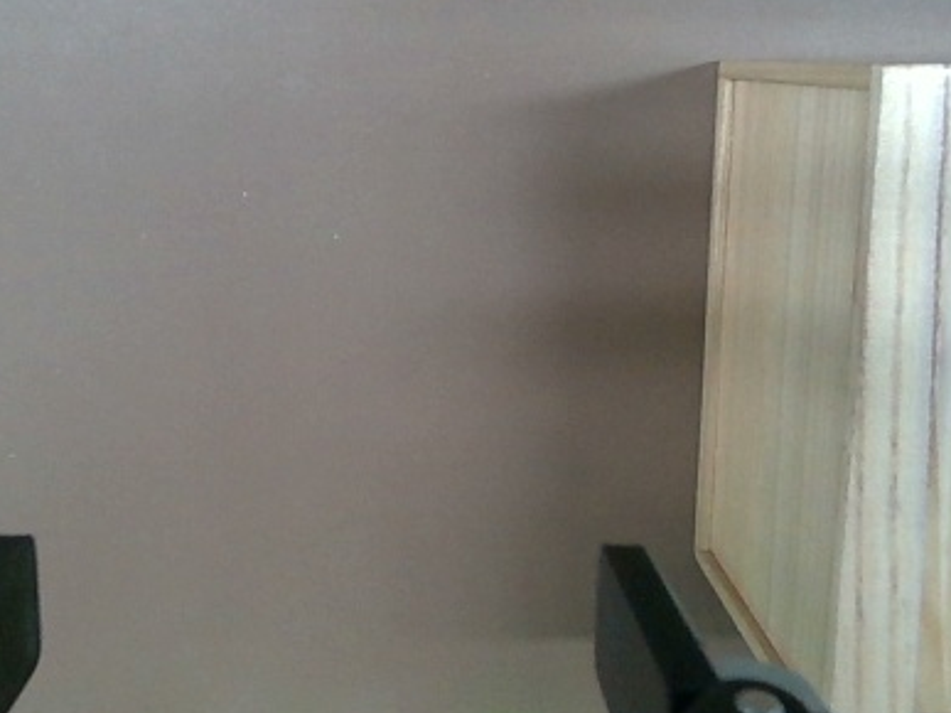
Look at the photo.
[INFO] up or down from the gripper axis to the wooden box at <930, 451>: Down.
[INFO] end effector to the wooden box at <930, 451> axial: 27 cm.
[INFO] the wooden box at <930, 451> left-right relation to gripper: Right.
